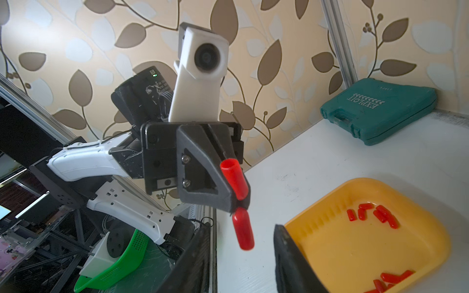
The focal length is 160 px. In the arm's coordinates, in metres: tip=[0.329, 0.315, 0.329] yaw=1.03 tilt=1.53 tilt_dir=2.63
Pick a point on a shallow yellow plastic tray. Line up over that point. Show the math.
Shallow yellow plastic tray: at (349, 251)
Going straight down, the gripper lands at: (252, 250)
Offset right in the image ~ 0.053 m
Offset up in the image ~ 0.126 m
Image right, in the arm's axes = (cos(yaw), sin(yaw)) = (cos(1.03), sin(1.03)) = (0.515, 0.857)
Image up, in the arm's axes = (-sin(yaw), cos(yaw)) = (-0.857, 0.515)
Move = offset right * image right + offset up * image up = 0.053 * (0.515, 0.857) + 0.126 * (-0.857, 0.515) = (-0.081, 0.110) m
New position = tip + move = (0.329, 0.315) + (-0.081, 0.110) = (0.248, 0.425) m
Length of the move = sqrt((-0.081)**2 + 0.110**2) = 0.137 m
Lined up to begin with (within 0.02 m)? 0.137 >= 0.02, so no
